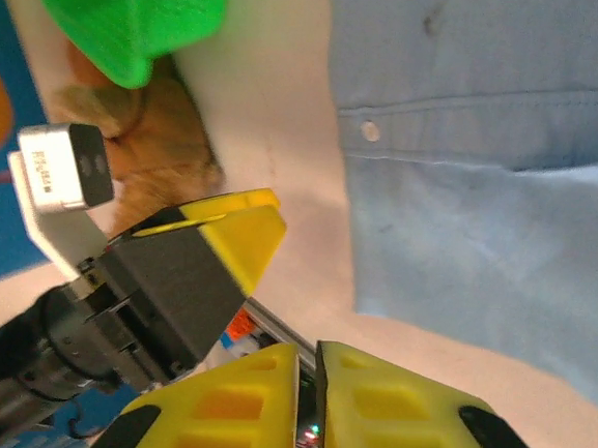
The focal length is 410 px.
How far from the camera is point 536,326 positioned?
0.739 ft

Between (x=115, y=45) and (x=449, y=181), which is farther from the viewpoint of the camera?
(x=115, y=45)

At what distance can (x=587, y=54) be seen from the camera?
15.1 centimetres

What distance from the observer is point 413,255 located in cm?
27.6

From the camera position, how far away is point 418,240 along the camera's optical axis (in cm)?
26.7

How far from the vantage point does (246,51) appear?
0.351m

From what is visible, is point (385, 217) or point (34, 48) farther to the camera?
point (34, 48)

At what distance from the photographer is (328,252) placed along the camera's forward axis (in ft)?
1.205

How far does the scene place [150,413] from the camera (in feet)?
0.206

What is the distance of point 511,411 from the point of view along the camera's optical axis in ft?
0.898

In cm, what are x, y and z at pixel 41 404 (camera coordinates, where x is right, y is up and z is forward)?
(-13.3, -9.3, 21.2)

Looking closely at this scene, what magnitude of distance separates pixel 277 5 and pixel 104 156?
174mm

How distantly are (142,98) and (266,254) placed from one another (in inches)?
12.09

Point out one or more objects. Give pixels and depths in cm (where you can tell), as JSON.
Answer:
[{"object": "light blue cloth button-up shirt", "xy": [492, 175], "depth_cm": 20.7}, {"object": "bright green plastic mesh basket", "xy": [141, 21]}, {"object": "brown plush toy", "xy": [151, 144], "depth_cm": 41.0}]

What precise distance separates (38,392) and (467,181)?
25.0 cm

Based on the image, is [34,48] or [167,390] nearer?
[167,390]

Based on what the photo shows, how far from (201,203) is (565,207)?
0.654 ft

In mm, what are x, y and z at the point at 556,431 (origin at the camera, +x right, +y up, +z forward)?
(161, -130, 252)
